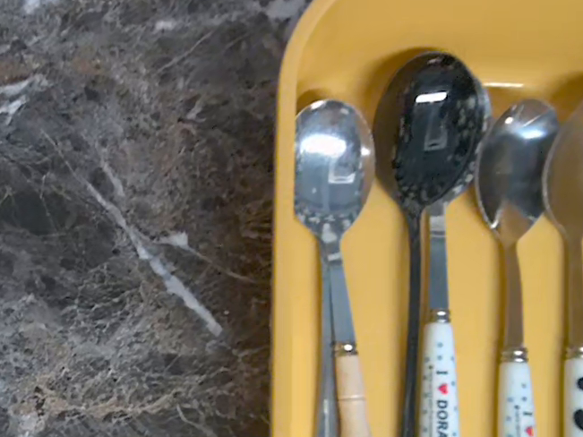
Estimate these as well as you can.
the spot at 191,316 distance to camera:
254 millimeters
the spot at 372,308 z-depth:
268 millimeters
nearest to cam (the spot at 265,9|the spot at 83,283):
the spot at 83,283
depth at the spot at 458,86:
271 millimeters
lens-to-spot at 118,44 distance:
279 millimeters
the spot at 438,393 depth:
254 millimeters
